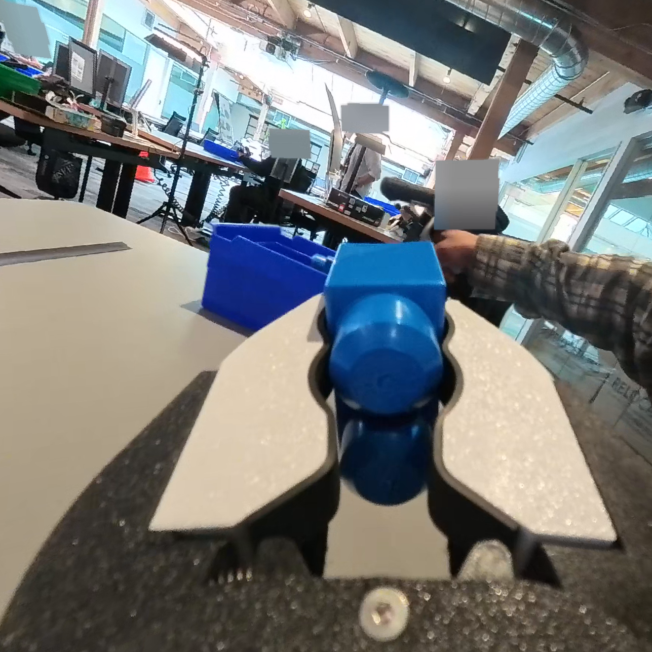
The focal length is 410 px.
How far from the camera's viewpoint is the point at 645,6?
305.2 cm

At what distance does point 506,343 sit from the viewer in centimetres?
9.9

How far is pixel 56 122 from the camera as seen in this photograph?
207.1cm

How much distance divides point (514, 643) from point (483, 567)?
0.011 m

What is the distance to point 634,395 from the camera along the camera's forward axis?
8.163 ft

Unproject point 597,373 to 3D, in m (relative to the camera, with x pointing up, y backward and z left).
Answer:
(-0.386, -2.946, -2.195)

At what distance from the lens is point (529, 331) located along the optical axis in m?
4.022

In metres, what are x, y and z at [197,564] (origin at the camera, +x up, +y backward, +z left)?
(-0.034, -0.061, 0.017)

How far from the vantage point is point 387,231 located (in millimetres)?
2156

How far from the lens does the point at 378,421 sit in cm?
10.3

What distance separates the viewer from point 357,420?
106mm

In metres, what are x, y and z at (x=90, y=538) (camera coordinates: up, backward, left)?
(-0.032, -0.066, 0.033)

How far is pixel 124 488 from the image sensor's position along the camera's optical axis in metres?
0.073
